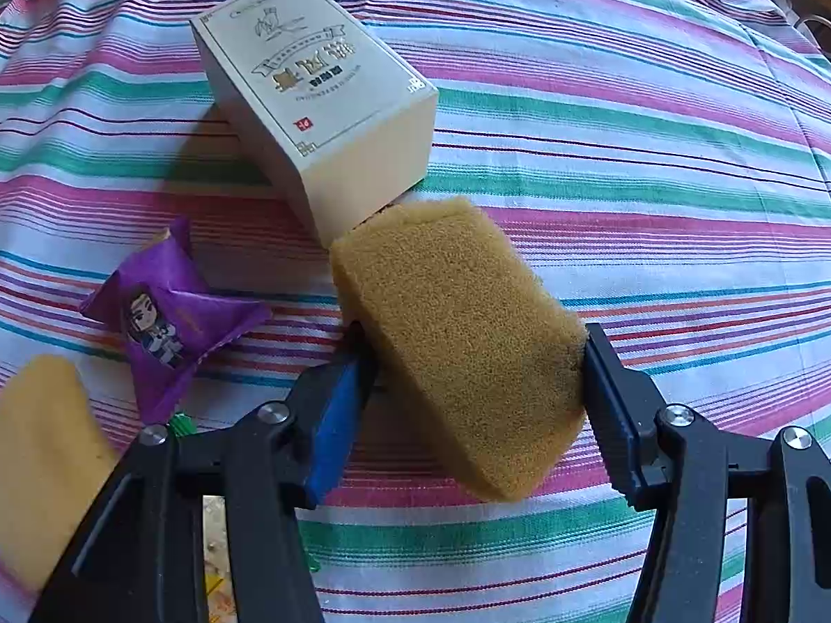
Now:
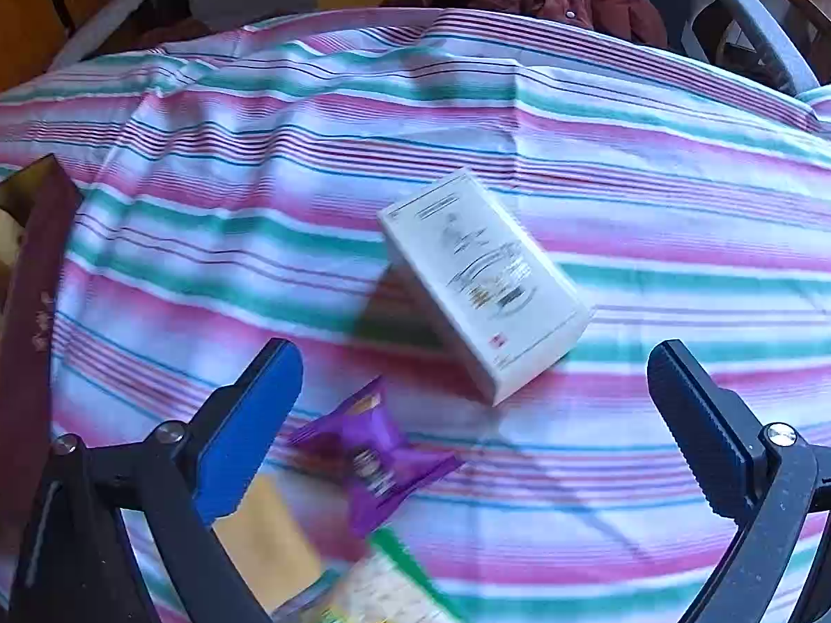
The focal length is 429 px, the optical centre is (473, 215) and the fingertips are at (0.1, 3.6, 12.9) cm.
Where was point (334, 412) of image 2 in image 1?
[123, 262]
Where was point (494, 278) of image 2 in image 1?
[307, 60]
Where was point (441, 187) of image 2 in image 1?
out of view
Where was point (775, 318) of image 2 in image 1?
[686, 162]
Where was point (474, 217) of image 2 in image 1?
[293, 8]
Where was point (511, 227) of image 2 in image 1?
[337, 13]
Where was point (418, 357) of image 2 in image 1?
[239, 195]
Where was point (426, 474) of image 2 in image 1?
[226, 333]
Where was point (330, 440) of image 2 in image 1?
[116, 292]
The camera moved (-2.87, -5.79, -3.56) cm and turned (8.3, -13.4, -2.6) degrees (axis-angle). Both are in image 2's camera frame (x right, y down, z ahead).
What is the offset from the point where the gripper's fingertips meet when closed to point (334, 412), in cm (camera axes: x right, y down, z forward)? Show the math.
In image 1: (123, 262)
Lens distortion: too large to triangulate
Depth: about 16.4 cm
Right of the camera: about -6.0 cm
Down from the camera: about 8.5 cm
Offset = (right, down, depth) - fingertips = (-6.0, 8.5, 16.4) - (0.1, 3.6, 12.9) = (-6.1, 4.9, 3.5) cm
Between the fingers? no
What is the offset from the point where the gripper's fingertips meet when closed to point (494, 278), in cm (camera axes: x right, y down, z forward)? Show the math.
In image 1: (307, 60)
Lens distortion: too large to triangulate
Depth: about 17.4 cm
Right of the camera = (x - centre x) * depth / focal length = (494 - 473) * 17.4 / 429 = 0.9 cm
Down from the camera = (y - centre y) * depth / focal length = (278 - 215) * 17.4 / 429 = 2.6 cm
Offset = (right, down, depth) - fingertips = (0.9, 2.6, 17.4) - (0.1, 3.6, 12.9) = (0.8, -1.0, 4.5) cm
Between the fingers? no
